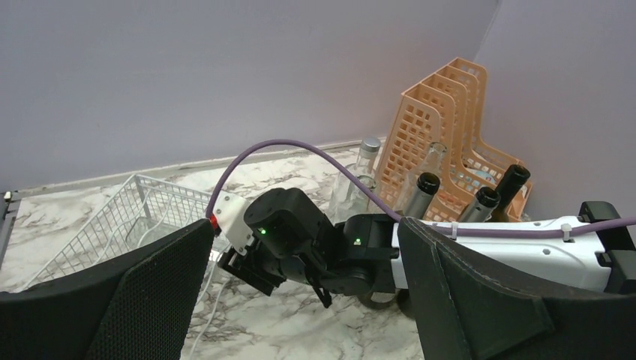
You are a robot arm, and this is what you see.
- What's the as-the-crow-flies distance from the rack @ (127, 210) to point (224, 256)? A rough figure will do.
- 14 inches
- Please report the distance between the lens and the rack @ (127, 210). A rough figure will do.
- 26 inches
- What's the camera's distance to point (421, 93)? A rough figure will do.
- 27 inches
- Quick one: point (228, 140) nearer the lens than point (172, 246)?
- No
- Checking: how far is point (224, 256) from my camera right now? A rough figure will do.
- 17 inches
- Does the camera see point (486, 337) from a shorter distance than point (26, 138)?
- Yes
